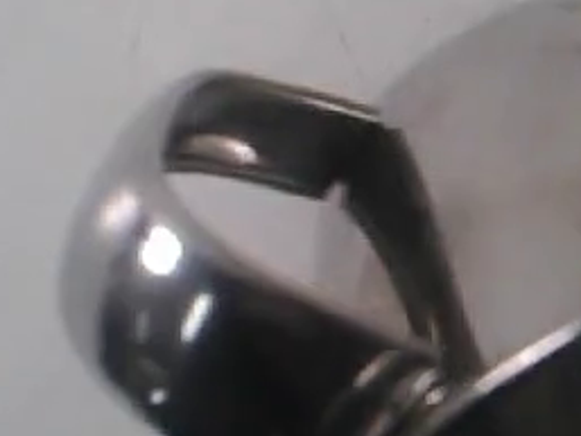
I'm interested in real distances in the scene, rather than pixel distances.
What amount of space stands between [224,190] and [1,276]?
32mm

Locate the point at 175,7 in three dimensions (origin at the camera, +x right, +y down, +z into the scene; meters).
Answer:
(-0.016, -0.029, 0.150)

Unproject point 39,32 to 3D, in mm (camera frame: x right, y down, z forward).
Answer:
(-33, -25, 147)

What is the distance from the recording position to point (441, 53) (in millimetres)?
155

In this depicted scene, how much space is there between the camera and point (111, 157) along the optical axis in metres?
0.149

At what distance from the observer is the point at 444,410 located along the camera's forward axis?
3.58 inches

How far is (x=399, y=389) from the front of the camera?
0.093 meters

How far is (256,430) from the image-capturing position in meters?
0.094

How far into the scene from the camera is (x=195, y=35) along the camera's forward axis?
0.151 m

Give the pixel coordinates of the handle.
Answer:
(143, 272)

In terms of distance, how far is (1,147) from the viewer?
148 millimetres

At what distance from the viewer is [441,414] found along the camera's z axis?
91 mm
